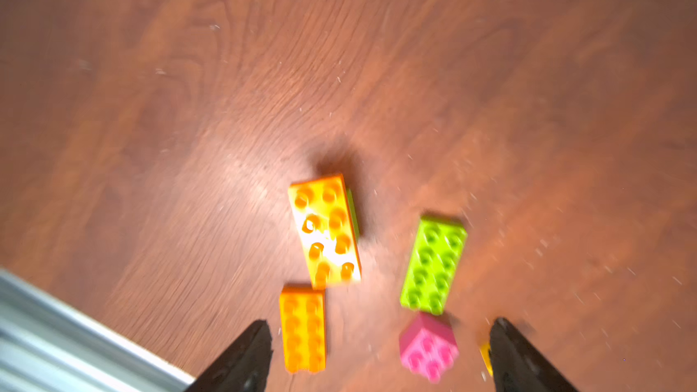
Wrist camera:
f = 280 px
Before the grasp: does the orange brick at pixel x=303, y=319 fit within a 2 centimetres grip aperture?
no
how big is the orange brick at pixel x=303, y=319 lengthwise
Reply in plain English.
The longest side of the orange brick at pixel x=303, y=319 is approximately 6.4 centimetres.
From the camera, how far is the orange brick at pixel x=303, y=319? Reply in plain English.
The estimated depth of the orange brick at pixel x=303, y=319 from the camera is 20.4 centimetres.
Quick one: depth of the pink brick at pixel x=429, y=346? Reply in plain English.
By my estimate, the pink brick at pixel x=429, y=346 is 20.1 centimetres from the camera.
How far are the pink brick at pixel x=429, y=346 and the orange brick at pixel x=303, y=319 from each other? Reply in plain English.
Taking depth into account, the pink brick at pixel x=429, y=346 and the orange brick at pixel x=303, y=319 are 9.4 centimetres apart.
